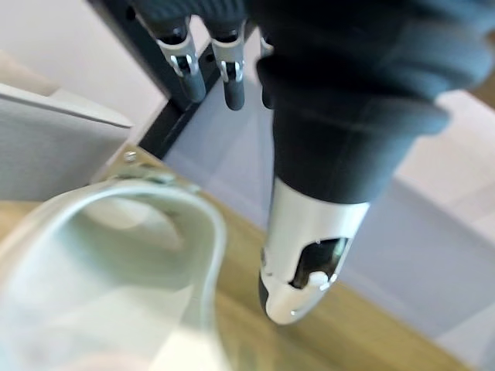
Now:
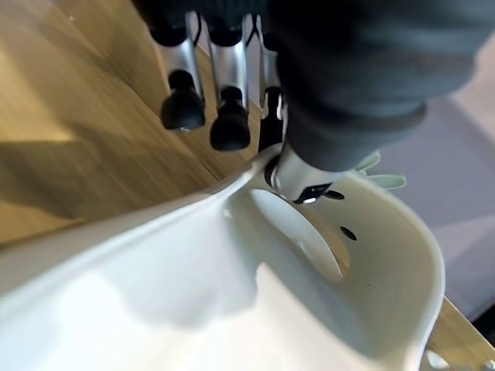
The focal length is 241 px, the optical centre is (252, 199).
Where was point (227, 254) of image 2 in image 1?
out of view
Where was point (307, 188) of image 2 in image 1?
on the gripper
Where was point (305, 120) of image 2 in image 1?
on the gripper
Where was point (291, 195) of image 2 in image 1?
moved
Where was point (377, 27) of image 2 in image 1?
on the gripper
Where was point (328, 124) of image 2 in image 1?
on the gripper
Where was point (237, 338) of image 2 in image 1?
out of view
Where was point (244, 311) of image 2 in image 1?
out of view
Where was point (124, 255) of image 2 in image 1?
out of view
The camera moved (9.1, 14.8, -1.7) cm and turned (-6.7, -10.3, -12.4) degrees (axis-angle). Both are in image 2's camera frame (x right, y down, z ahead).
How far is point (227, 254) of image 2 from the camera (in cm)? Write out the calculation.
Same point in image 1: out of view, so can't triangulate
Depth ≈ 16.7 cm
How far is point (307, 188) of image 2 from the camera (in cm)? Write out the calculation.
Same point in image 1: it moves with the camera, so can't triangulate
Depth ≈ 11.3 cm
